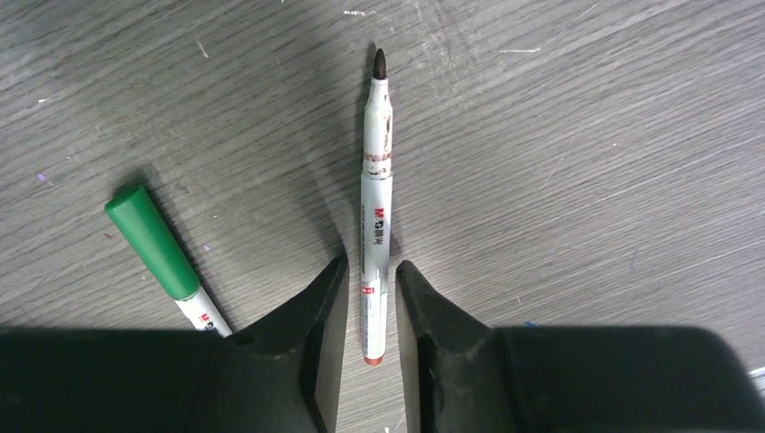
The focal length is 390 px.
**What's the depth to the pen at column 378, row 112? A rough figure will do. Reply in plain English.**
The pen at column 378, row 112 sits 111 millimeters from the camera.

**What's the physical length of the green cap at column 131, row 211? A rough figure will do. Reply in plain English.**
Measured along its longest side, the green cap at column 131, row 211 is about 40 millimeters.

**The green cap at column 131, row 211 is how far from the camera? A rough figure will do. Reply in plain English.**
The picture puts the green cap at column 131, row 211 at a depth of 111 millimeters.

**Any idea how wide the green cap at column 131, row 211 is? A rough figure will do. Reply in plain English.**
In reality, the green cap at column 131, row 211 is 12 millimeters wide.

